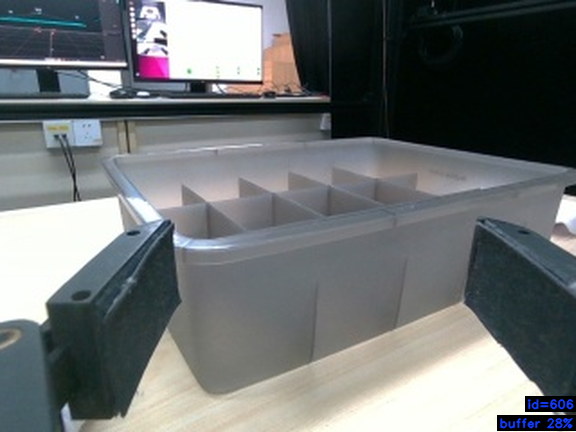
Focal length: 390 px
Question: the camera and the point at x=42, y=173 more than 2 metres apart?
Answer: No.

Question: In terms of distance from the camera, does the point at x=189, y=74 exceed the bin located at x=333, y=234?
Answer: Yes.

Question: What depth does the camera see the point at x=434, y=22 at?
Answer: The depth is 1.26 metres.

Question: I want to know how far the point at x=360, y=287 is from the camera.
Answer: 0.20 metres from the camera.

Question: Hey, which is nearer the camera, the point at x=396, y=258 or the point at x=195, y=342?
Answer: The point at x=195, y=342.

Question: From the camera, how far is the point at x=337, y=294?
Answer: Roughly 0.19 metres.

